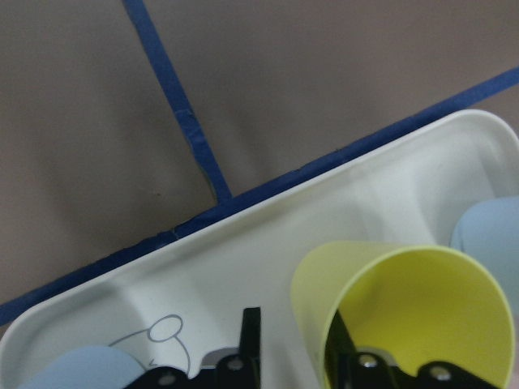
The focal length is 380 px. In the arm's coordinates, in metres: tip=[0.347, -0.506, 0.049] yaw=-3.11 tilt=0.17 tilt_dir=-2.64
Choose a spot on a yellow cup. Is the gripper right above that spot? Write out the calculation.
Yellow cup: at (405, 308)
Spot straight below the gripper: (290, 330)
Error right in the image ~ 0.069 m
Error up in the image ~ -0.003 m
Image right, in the arm's axes = (cos(yaw), sin(yaw)) = (cos(-3.11), sin(-3.11)) = (-1.000, -0.032)
Image up, in the arm's axes = (-sin(yaw), cos(yaw)) = (0.032, -1.000)
Move = error right * image right + error up * image up = 0.069 * (-1.000, -0.032) + (-0.003) * (0.032, -1.000) = (-0.069, 0.001) m
New position = tip + move = (0.347, -0.506) + (-0.069, 0.001) = (0.278, -0.505) m
Length of the move = sqrt((-0.069)**2 + 0.001**2) = 0.069 m
Lined up (within 0.02 m)? 0.069 >= 0.02, so no
